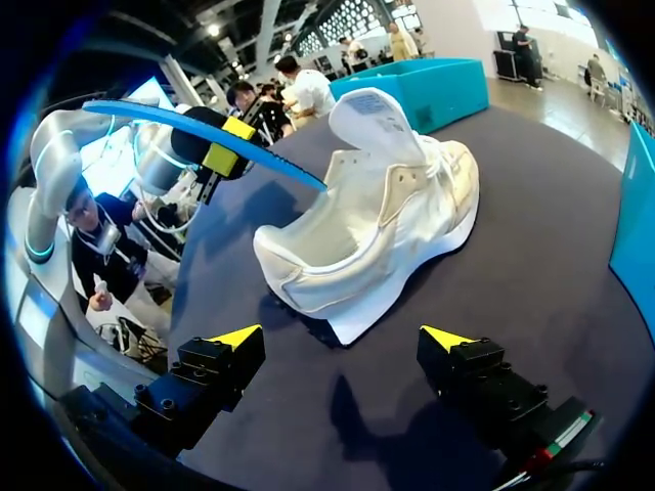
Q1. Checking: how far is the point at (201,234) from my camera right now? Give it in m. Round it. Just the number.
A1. 0.52

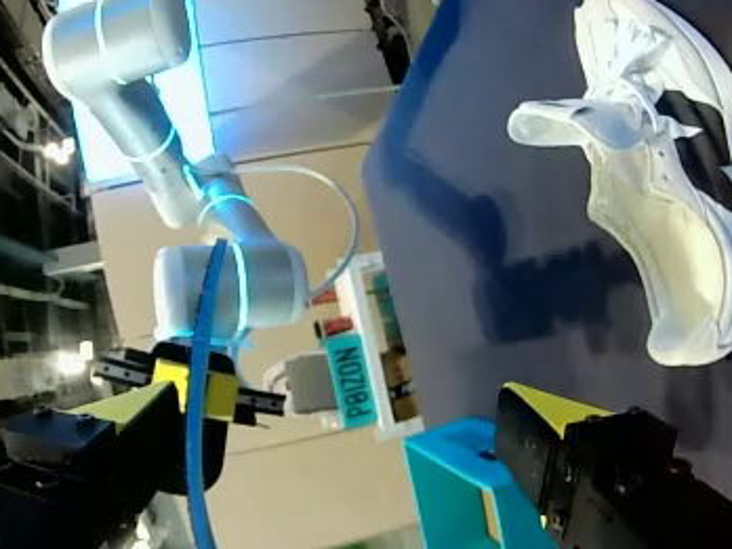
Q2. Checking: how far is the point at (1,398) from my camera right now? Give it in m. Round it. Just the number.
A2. 3.75

